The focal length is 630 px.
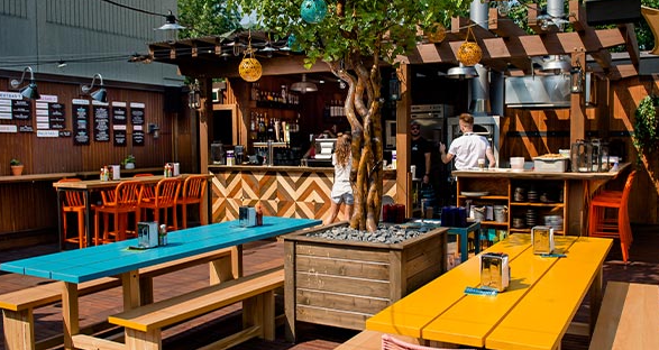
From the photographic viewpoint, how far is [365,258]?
429cm

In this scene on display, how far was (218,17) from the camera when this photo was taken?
2826cm

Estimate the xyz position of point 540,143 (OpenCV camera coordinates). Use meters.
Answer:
(3.57, -0.54, 10.48)

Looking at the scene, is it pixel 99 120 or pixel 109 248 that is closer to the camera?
pixel 109 248

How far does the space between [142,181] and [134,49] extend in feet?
18.2

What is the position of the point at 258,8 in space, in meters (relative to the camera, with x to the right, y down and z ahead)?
(-0.50, -1.19, 4.53)

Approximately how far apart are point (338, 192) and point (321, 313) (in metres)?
3.49

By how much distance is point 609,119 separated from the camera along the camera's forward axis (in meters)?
9.99

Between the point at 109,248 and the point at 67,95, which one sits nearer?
the point at 109,248

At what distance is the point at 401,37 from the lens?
4.78m

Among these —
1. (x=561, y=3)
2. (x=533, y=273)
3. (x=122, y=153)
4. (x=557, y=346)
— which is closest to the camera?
(x=557, y=346)

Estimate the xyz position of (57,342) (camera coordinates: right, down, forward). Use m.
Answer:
(-1.92, 1.19, 4.55)

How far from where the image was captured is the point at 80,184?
27.7 ft

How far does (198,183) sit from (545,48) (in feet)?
18.2

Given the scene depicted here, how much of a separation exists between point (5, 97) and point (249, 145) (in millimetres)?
3896

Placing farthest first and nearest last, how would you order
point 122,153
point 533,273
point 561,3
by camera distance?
point 122,153
point 561,3
point 533,273

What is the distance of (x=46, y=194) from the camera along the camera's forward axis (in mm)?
9696

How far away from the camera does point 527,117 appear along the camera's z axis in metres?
10.6

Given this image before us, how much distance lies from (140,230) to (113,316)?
943 mm

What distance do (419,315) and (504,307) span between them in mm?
403

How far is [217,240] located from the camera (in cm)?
498

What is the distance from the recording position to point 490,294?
3028 mm

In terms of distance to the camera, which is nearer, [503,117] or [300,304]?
[300,304]
